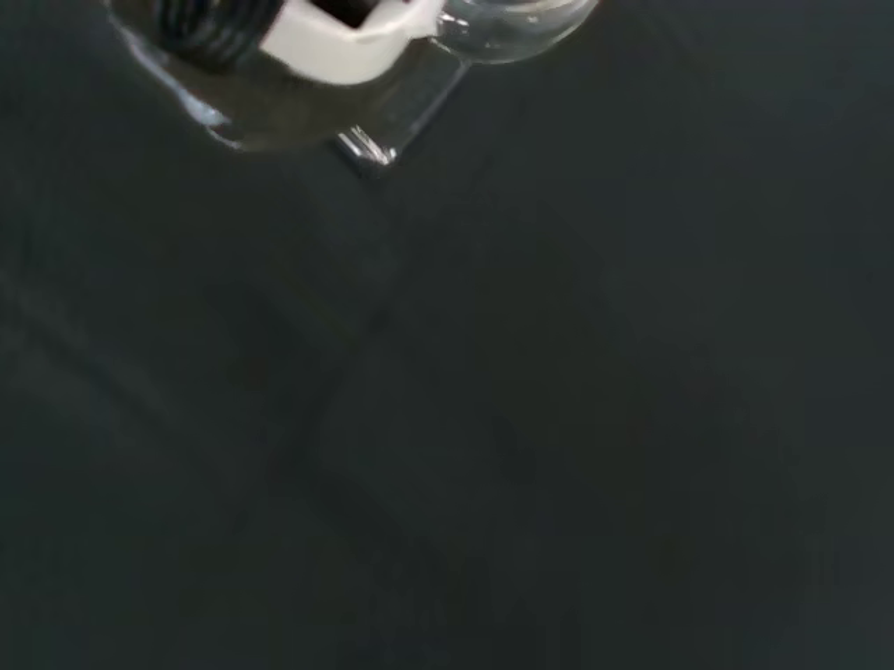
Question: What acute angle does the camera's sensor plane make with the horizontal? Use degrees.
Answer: 38 degrees

